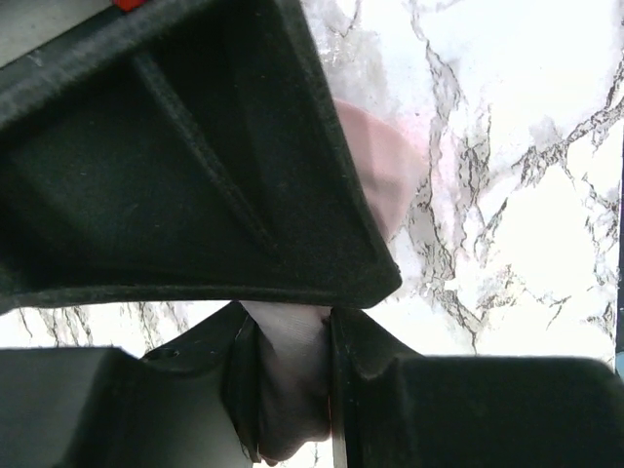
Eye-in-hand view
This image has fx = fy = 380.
If I'm looking through this camera, how far away is the spot at (121, 217)?
69 mm
Please report the distance between the lens and the spot at (439, 348).
194 mm
Is the gap between the camera and the spot at (282, 253) smaller than 100 mm? (Y/N)
Y
Range to the spot at (352, 317)?
98 mm
